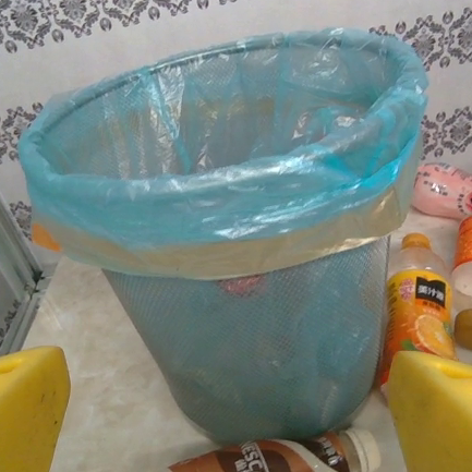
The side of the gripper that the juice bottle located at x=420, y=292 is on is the right.
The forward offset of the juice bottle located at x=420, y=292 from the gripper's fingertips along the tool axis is 25.9 centimetres.
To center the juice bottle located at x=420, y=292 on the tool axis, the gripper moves 18.0 centimetres right and 17.0 centimetres down.
